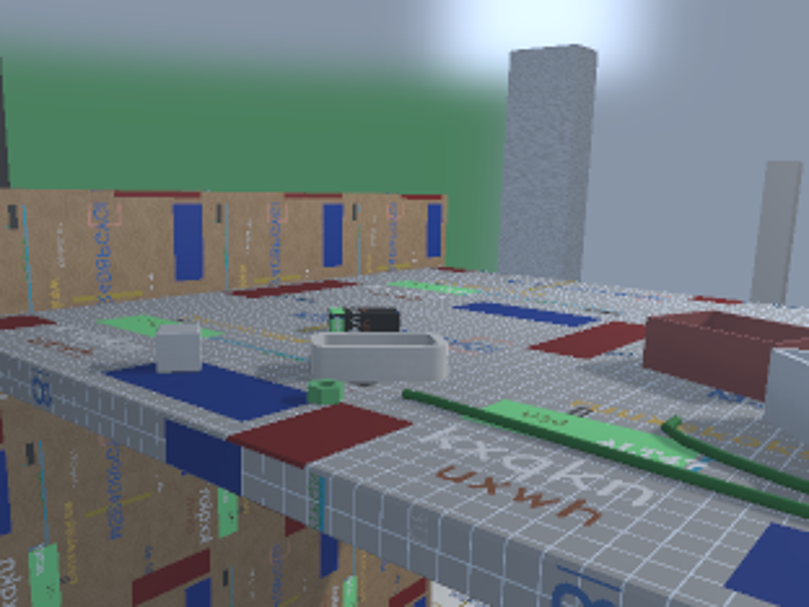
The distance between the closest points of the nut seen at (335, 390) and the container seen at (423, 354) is 2.8 cm.
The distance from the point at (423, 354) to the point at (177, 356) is 16.1 cm.
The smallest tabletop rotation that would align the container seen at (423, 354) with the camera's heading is 80°.
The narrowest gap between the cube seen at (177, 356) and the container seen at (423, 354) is 7.3 cm.
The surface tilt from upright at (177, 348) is 0°.
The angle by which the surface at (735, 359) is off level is 90°.
